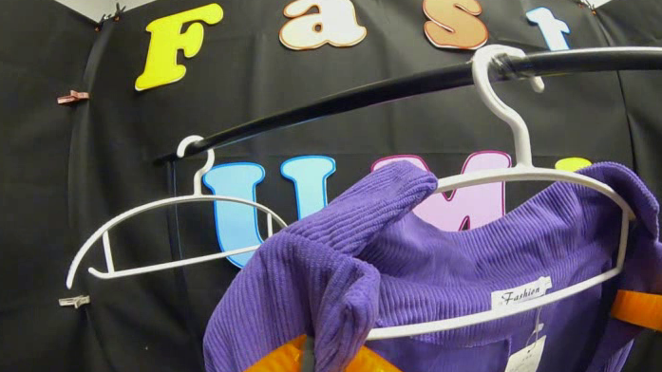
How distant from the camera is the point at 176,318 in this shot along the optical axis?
703 mm

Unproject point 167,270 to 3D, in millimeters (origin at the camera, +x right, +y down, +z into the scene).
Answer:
(-444, 259, 710)

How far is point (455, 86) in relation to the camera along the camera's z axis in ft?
0.606

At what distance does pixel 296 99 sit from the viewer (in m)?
0.740

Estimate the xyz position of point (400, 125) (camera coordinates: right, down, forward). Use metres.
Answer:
(0.169, -0.167, 0.713)

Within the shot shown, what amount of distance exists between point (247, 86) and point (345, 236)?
0.739 metres

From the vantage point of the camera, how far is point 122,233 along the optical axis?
726mm

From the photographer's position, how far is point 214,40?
0.770m

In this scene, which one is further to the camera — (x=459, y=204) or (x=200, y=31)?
(x=200, y=31)

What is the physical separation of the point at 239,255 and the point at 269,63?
22.72 inches

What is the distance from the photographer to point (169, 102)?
0.753 metres

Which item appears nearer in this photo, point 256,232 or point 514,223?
point 514,223

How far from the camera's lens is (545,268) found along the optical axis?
185 millimetres

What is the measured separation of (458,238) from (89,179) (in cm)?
100.7

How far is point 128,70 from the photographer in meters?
0.770

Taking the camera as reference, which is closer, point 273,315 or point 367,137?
point 273,315

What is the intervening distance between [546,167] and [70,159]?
55.37 inches
